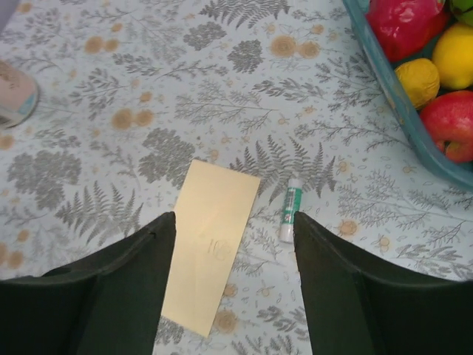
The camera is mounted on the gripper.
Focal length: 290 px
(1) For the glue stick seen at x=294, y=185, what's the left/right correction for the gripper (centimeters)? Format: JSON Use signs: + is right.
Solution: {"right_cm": 7.5}
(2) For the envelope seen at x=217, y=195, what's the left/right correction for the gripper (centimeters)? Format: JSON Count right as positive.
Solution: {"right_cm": -2.7}
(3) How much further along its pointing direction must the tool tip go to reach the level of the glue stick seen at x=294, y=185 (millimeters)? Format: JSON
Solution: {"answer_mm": 157}
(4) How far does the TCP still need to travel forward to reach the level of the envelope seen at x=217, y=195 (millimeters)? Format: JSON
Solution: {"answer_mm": 169}
